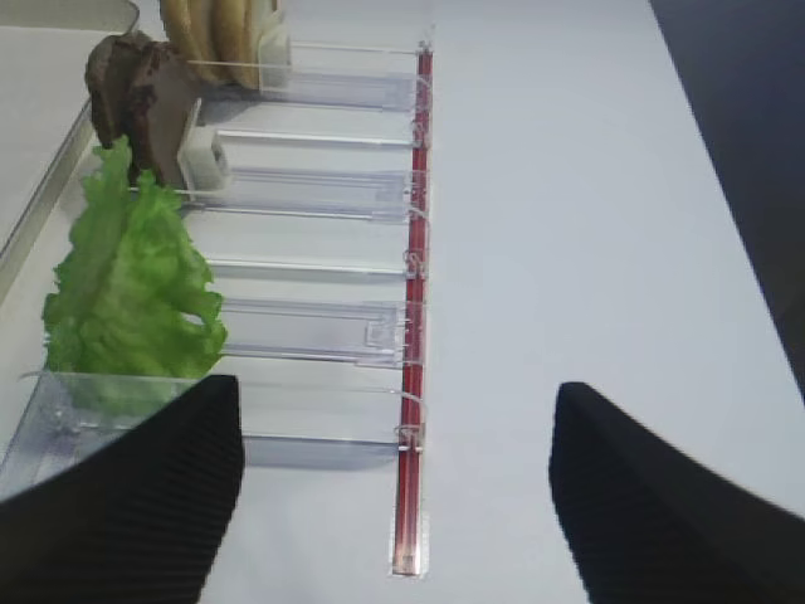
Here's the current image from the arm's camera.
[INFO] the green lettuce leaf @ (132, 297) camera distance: 27.5cm
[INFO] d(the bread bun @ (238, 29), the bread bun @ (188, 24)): 3.1cm
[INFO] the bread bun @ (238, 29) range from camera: 39.0cm
